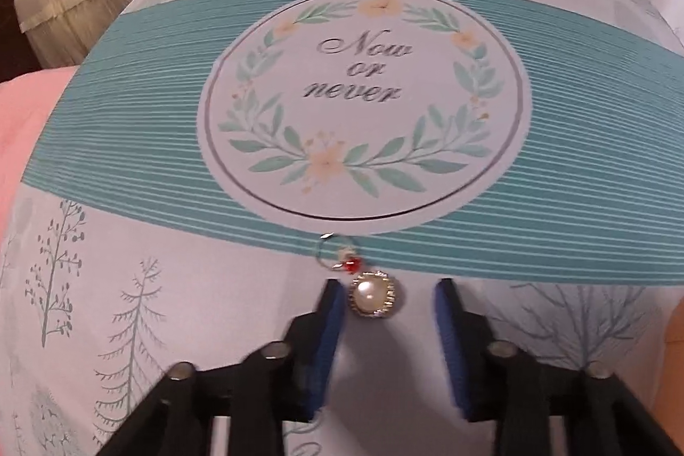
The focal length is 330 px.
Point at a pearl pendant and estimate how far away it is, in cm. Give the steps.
Pixel: (373, 288)
Endpoints: (372, 270), (372, 317)
Span in the image = 317 - 270 = 47 px
True span ≈ 1.9 cm
Depth = focal length * true span / span in the image = 330 * 1.9 / 47 = 13.3 cm
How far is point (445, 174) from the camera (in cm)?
15.3
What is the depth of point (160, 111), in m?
0.176
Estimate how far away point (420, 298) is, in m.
0.129
